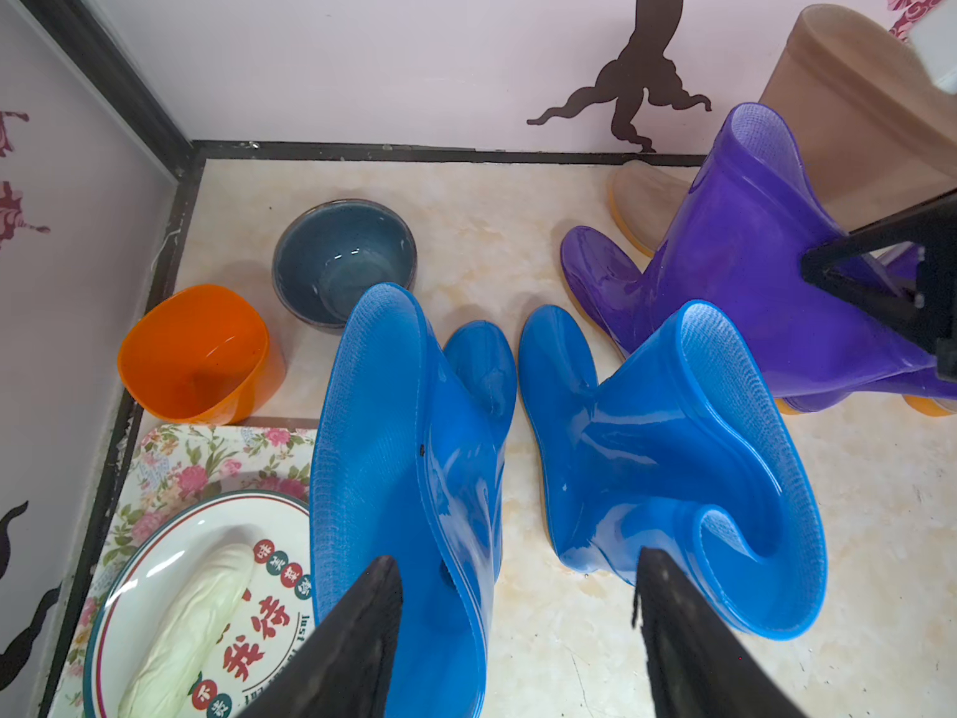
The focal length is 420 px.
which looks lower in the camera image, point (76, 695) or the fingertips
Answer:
Point (76, 695).
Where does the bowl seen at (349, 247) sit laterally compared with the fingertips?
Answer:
Left: 18.4 cm.
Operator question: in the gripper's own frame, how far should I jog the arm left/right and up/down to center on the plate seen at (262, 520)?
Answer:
Left: 22.7 cm; down: 21.4 cm.
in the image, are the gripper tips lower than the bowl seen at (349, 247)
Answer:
Yes.
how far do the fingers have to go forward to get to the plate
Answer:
20.7 cm.
